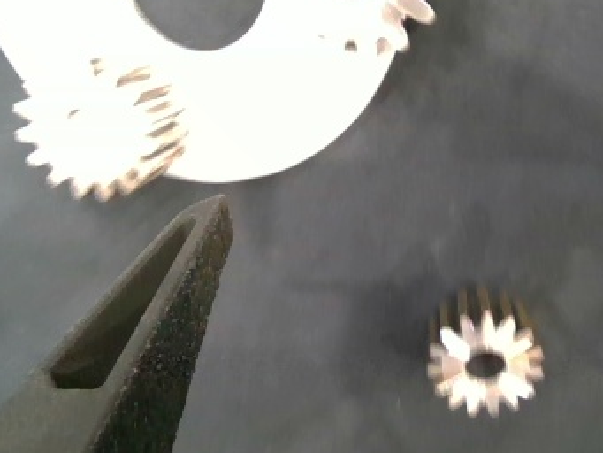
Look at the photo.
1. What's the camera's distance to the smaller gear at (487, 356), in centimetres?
around 20.5 centimetres
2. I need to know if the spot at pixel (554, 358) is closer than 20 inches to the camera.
yes
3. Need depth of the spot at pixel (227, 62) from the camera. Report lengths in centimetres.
around 20.2 centimetres
